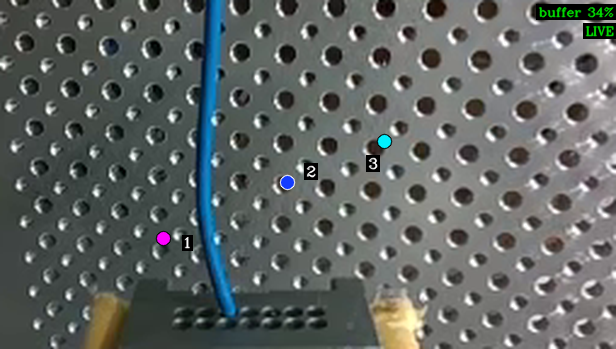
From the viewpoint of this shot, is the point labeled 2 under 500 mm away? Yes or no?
yes
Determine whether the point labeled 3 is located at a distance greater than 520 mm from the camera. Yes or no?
no
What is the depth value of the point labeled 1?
around 349 mm
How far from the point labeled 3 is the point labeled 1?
around 115 mm
